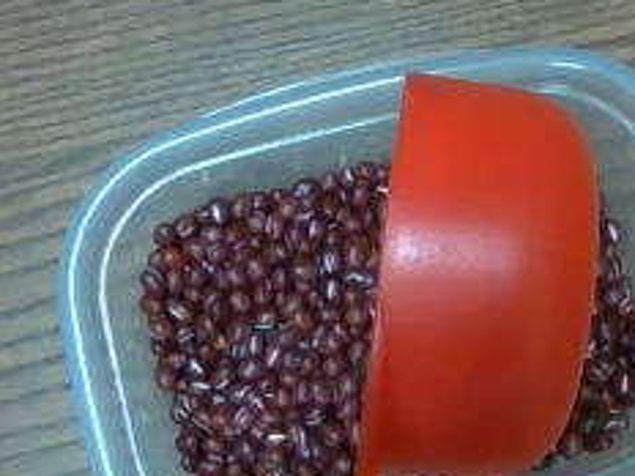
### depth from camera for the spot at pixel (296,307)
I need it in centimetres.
23.5

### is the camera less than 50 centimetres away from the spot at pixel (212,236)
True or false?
True.

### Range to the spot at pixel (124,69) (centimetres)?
30.1

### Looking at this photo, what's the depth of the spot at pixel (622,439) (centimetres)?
22.4

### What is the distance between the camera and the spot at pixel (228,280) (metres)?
0.239

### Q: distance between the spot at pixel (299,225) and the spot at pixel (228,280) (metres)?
0.024

